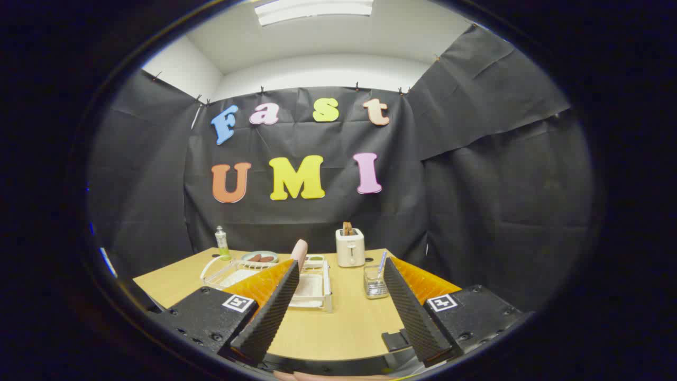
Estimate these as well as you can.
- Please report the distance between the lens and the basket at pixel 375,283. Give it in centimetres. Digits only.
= 42.8
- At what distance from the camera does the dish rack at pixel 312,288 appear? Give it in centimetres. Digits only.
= 48.8
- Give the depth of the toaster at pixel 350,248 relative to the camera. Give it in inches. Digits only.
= 27.7
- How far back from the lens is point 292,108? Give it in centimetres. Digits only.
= 105.5
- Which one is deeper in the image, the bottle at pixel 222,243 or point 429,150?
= point 429,150
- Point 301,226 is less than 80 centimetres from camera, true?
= no
